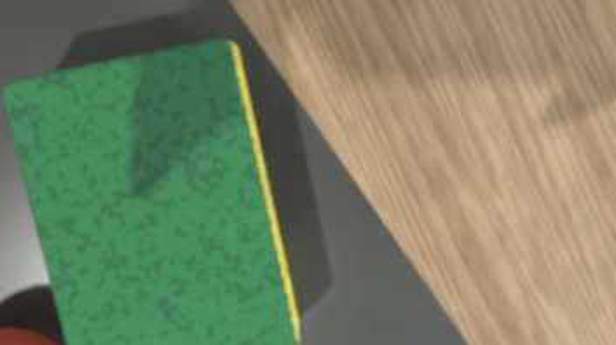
> Is it the case that the sponge at (156, 223) lies farther from the camera than point (424, 164)?
no
> Tell me the distance from the viewpoint to point (245, 147). (in cm)
19.6
> Check which of point (498, 260) and point (150, 338) is farther from the camera.
point (498, 260)
> Camera-to-point (37, 307) range? (in cm)
23.9
> How far is the sponge at (156, 223) from point (150, 338)? (in cm)
3.3
> What is the distance between the camera and point (285, 251)? (in cm)
23.9
